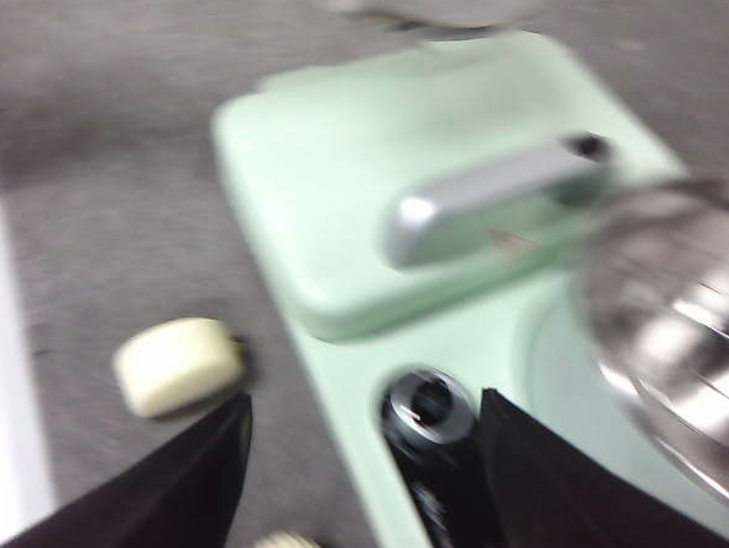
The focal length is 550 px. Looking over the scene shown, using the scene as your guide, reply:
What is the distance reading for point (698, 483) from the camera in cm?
19.3

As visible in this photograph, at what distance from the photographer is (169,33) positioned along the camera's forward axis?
508mm

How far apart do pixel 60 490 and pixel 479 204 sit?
26.9 cm

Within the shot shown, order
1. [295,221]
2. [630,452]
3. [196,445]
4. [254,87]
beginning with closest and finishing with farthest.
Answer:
[196,445]
[630,452]
[295,221]
[254,87]

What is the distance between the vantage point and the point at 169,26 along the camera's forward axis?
0.513 metres

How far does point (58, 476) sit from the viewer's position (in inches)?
11.92

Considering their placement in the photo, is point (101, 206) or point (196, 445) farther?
point (101, 206)

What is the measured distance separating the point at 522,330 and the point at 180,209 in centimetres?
25.5

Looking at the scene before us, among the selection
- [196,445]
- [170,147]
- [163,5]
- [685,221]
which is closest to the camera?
[196,445]

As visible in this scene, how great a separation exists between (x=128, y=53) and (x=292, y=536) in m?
0.425

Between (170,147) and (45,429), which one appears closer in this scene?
(45,429)

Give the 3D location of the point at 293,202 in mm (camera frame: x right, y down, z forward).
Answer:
(-39, -39, 303)

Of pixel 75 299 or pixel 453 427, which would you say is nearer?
pixel 453 427

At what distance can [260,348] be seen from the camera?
13.88 inches

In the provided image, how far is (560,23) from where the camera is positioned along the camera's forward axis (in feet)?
1.843

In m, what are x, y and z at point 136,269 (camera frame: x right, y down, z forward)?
(-0.154, -0.003, 0.375)

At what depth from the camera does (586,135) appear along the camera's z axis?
0.954 feet

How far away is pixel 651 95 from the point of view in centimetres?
51.3

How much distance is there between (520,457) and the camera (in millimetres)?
95

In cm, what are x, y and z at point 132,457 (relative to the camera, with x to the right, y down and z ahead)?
(-13.0, 10.3, 31.2)

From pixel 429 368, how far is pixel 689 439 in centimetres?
11.3

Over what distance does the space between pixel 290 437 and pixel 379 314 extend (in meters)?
0.098

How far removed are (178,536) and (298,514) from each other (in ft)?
0.771
